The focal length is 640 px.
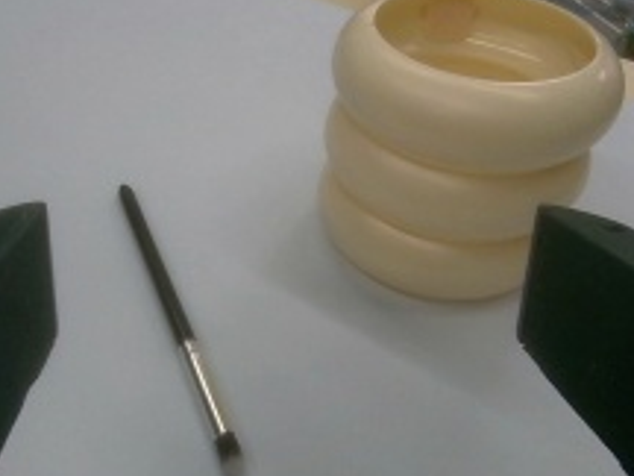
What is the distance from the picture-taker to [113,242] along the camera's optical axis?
0.280 metres

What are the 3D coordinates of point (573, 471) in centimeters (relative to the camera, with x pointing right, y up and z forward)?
(8.2, -7.6, 22.7)

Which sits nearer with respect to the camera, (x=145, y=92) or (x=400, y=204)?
(x=400, y=204)

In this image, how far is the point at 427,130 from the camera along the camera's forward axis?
0.705 ft

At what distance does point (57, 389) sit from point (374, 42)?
0.169 meters

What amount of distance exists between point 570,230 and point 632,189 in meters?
0.282

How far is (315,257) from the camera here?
286mm

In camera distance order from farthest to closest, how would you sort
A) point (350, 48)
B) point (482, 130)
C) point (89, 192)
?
point (89, 192) → point (350, 48) → point (482, 130)

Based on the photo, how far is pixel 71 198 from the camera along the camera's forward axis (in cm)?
29.7

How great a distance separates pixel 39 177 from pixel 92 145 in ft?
0.116

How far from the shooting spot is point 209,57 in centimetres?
40.6

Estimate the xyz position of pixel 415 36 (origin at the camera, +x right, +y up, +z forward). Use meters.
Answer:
(0.042, 0.088, 0.280)

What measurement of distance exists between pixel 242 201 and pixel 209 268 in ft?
0.153

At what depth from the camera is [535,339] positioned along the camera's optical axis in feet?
0.334

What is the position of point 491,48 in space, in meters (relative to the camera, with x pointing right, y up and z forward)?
(0.074, 0.082, 0.282)

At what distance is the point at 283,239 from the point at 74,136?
0.136 m

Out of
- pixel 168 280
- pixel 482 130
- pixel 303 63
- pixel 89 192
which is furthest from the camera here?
pixel 303 63

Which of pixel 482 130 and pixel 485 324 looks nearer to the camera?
pixel 482 130

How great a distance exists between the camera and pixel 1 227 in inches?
3.18

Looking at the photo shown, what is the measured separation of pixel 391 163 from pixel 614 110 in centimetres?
7.5

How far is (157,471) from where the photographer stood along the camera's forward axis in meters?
0.209

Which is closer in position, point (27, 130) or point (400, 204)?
point (400, 204)

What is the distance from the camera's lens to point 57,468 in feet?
0.673
